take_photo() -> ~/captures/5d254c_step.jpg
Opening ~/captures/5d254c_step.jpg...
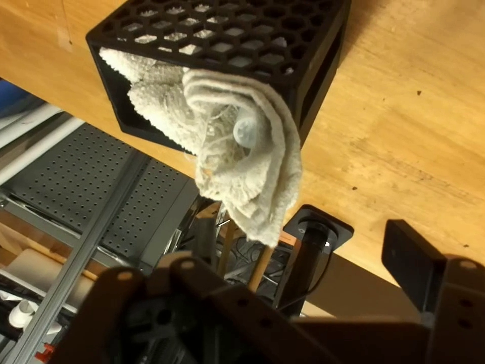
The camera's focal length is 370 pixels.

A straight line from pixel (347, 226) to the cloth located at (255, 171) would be 338 mm long.
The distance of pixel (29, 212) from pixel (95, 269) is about 241 mm.
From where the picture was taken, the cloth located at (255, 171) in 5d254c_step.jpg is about 179 mm away.
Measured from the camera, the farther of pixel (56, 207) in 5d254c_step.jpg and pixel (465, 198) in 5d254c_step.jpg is pixel (56, 207) in 5d254c_step.jpg.
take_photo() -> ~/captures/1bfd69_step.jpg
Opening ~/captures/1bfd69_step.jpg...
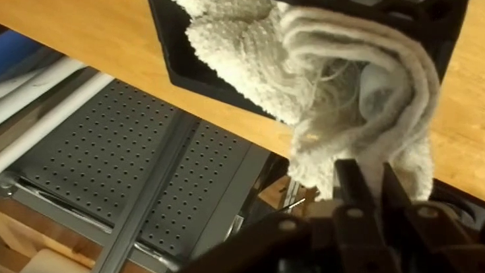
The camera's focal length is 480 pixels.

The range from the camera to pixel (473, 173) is 411 mm.
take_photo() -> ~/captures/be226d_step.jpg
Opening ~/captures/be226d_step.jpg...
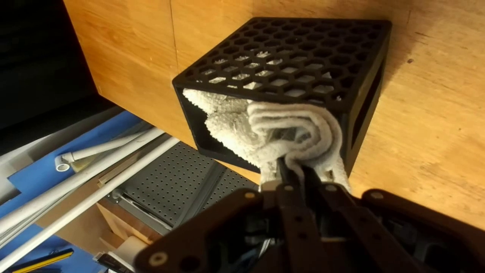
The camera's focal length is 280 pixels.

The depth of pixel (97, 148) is 1171 mm.
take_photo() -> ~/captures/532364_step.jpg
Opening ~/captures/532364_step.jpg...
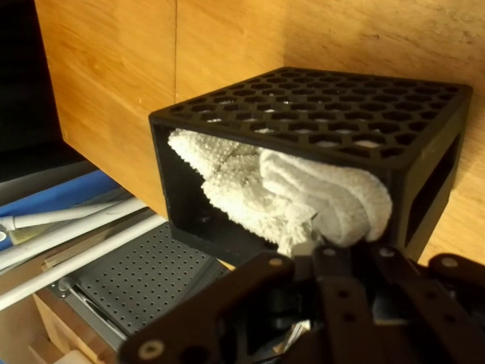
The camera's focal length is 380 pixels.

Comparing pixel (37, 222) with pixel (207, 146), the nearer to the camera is pixel (207, 146).
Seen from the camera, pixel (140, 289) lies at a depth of 1089 mm.
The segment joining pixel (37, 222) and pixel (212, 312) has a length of 1216 mm.
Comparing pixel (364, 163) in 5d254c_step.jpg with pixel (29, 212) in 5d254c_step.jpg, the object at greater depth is pixel (29, 212) in 5d254c_step.jpg.
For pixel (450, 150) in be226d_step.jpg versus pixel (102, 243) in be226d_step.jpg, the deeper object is pixel (102, 243) in be226d_step.jpg.
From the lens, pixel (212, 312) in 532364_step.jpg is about 97 mm away.
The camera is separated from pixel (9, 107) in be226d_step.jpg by 604 mm.
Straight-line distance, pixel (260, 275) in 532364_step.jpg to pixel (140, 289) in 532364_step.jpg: 1055 mm.
